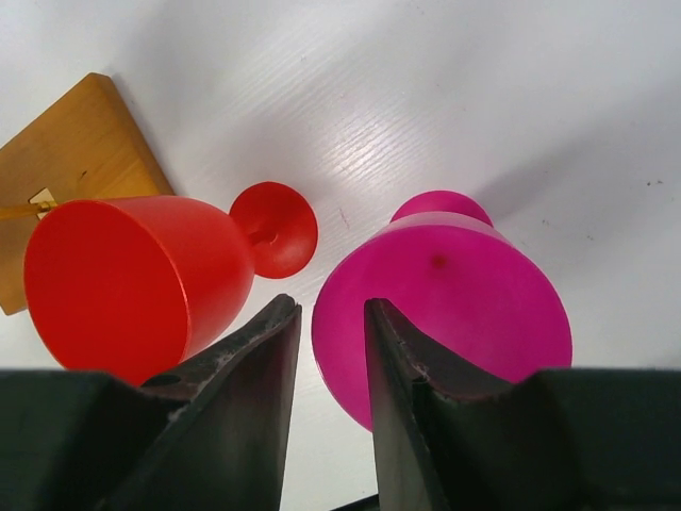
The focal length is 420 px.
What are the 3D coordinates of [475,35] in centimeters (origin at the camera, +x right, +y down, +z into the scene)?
(8.6, -13.5, 25.9)

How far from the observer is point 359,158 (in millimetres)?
293

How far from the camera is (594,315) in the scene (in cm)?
27.6

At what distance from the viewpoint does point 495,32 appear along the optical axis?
0.840 ft

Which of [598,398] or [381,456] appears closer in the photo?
[598,398]

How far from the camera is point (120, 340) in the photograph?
0.175 metres

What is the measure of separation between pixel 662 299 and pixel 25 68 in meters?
0.509

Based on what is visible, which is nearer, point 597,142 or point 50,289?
point 50,289

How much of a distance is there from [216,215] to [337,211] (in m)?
0.119

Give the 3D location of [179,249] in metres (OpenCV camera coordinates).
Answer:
(-0.061, -0.001, 0.159)

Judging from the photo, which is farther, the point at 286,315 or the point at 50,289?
the point at 50,289

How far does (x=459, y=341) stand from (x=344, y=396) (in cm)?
5.0

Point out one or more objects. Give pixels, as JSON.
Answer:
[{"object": "magenta wine glass", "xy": [459, 286]}]

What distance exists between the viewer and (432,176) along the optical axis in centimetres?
28.3

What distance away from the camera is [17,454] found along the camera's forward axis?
0.099 ft

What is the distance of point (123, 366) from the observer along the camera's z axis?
0.179 m

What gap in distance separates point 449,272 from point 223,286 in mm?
97

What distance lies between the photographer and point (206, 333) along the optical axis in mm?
176
